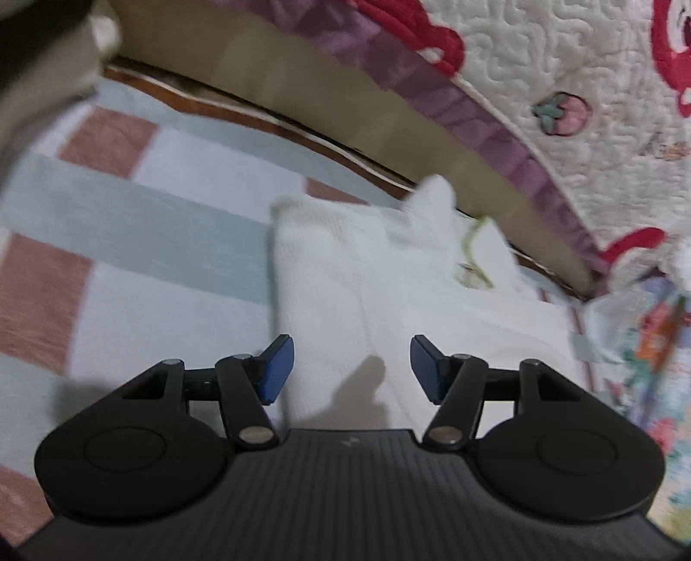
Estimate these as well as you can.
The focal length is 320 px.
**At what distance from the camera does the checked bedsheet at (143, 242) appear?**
About 16.6 centimetres.

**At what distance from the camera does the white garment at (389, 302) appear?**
About 25.0 centimetres.

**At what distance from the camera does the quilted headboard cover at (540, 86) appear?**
About 25.1 centimetres.

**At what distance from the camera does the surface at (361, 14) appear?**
About 19.7 centimetres.

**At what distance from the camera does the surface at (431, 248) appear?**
About 30.0 centimetres.

